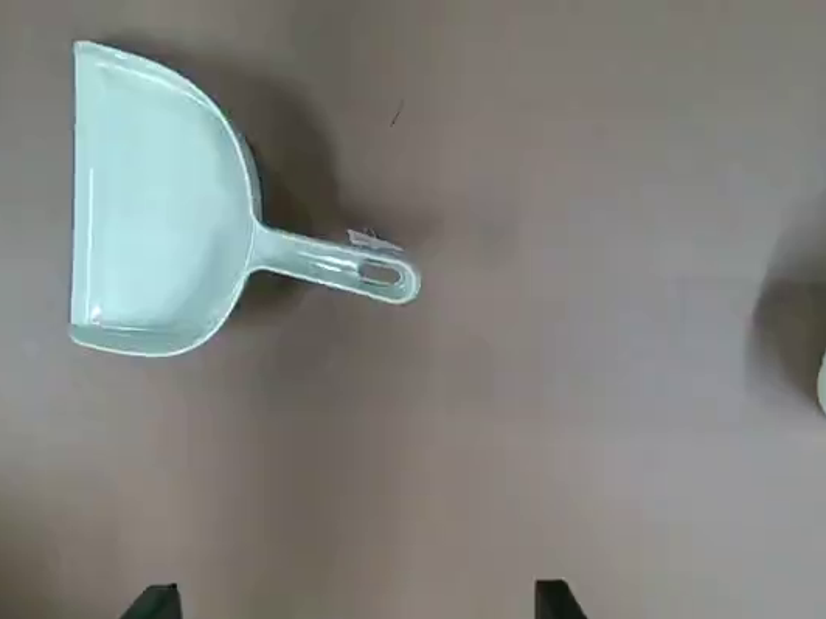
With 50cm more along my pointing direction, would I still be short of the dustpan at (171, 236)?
no
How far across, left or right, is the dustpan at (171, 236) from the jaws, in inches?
From here, 7.0in left.
